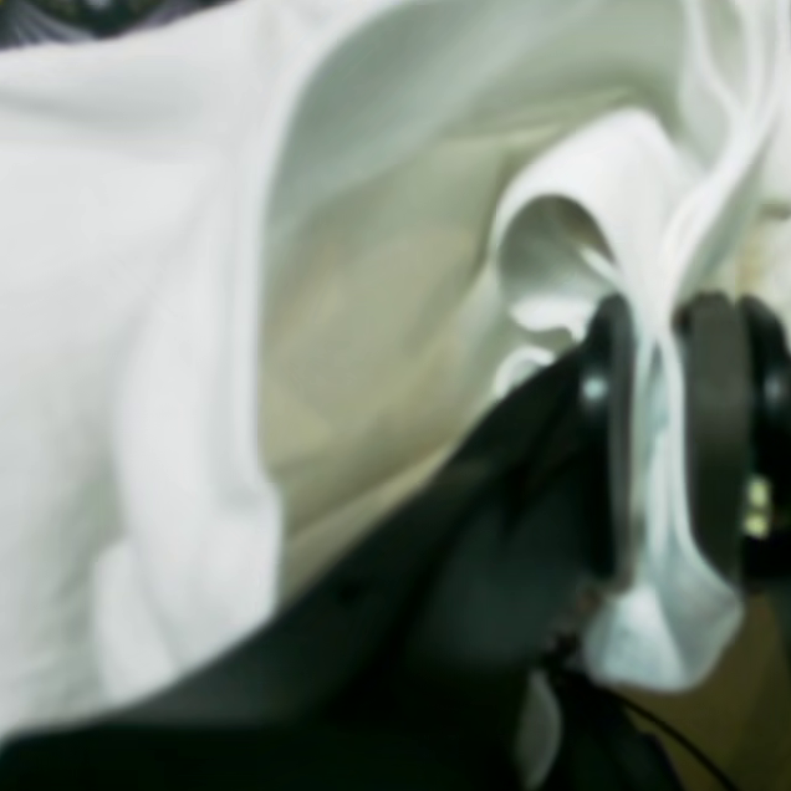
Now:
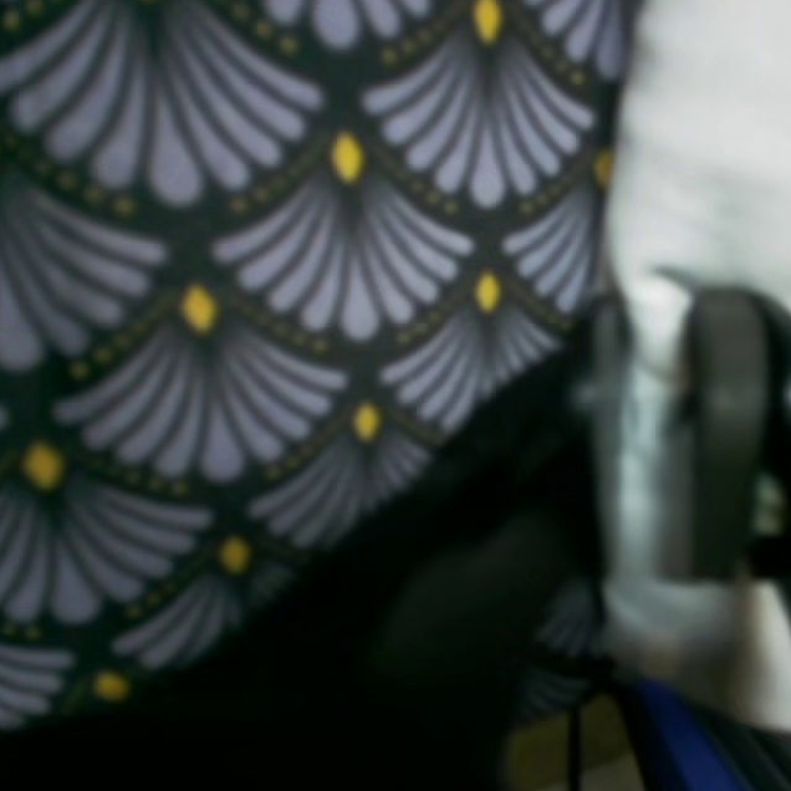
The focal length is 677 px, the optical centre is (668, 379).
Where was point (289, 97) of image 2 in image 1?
out of view
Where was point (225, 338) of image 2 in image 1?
out of view
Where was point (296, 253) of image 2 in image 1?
out of view
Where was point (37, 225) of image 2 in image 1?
out of view
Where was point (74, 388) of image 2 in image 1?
out of view
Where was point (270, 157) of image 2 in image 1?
out of view
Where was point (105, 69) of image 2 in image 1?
out of view
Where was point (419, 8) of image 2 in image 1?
out of view
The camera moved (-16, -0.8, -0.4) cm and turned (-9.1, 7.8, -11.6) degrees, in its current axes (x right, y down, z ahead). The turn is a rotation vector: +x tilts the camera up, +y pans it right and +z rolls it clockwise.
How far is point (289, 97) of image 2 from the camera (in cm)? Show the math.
In image 1: out of view, so can't triangulate
Estimated depth ≈ 8.7 cm
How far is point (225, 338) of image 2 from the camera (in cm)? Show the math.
In image 1: out of view, so can't triangulate
Estimated depth ≈ 9.2 cm
